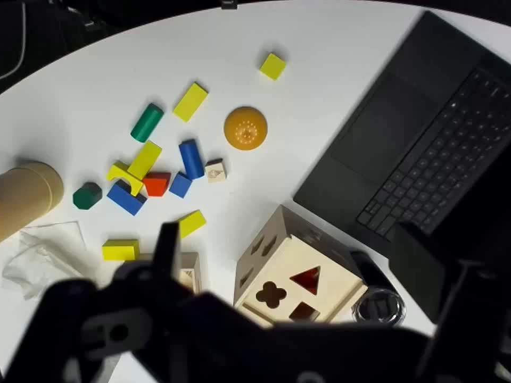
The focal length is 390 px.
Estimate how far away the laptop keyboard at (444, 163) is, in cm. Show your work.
Actual span ≈ 9.7 cm
Opposite edges: (426, 148), (471, 184)
Apparent span = √((471 − 426)² + (184 − 148)²) = 58 px
Distance from the camera = focal length × actual span / apparent span = 390 × 9.7 / 58 = 65.2 cm
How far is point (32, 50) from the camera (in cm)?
133.4
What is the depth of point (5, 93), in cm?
65.7
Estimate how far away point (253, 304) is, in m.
0.589
